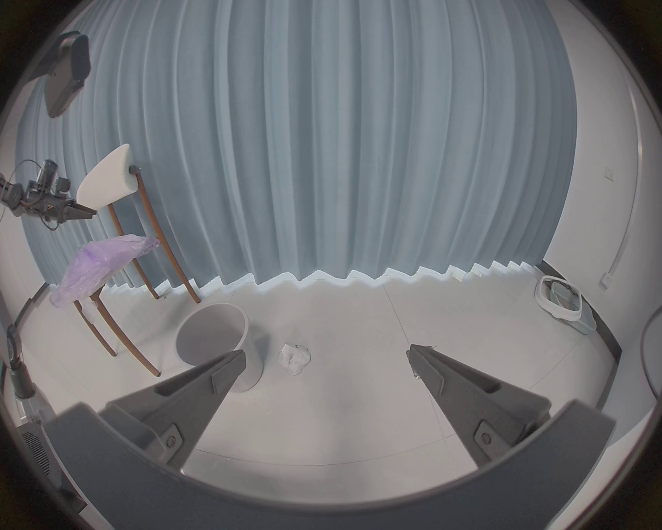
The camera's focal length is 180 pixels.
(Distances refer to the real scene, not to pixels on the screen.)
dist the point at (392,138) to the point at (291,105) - 0.37 m
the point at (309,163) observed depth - 0.64 m
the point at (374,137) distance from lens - 0.57 m
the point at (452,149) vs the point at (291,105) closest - the point at (291,105)
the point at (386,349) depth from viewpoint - 0.61 m
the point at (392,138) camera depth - 0.55 m
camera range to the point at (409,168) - 0.64 m
